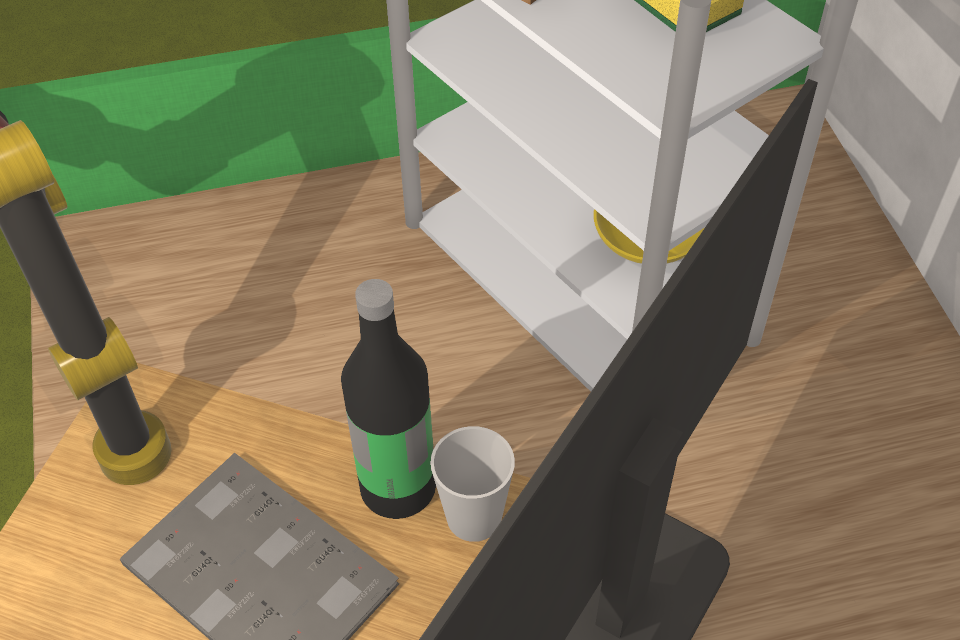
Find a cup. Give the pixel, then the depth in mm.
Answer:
(473,474), 1172 mm

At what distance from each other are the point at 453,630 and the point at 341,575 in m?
0.474

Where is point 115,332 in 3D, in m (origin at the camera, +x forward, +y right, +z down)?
(1.082, -0.326, 0.011)

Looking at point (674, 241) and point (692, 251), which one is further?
point (674, 241)

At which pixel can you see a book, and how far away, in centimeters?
(257, 563), 113.9 centimeters

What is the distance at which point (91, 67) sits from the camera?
9.046 feet

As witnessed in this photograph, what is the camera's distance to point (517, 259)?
137.5 centimetres

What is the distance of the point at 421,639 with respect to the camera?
25.65 inches

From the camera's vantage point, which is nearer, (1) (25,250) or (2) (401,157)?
(1) (25,250)

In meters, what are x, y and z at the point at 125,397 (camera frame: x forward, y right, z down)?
(1.130, -0.331, 0.072)

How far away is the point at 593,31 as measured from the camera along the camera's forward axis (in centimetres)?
100.8

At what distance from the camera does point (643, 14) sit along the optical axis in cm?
102.2

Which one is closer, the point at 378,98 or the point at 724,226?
the point at 724,226

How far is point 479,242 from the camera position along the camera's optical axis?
139.2 cm

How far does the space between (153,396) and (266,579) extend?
0.856 feet

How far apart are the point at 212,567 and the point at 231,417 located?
0.178 metres

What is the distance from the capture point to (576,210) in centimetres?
124.2

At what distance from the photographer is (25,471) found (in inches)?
82.62

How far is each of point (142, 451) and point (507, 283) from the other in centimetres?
43.2
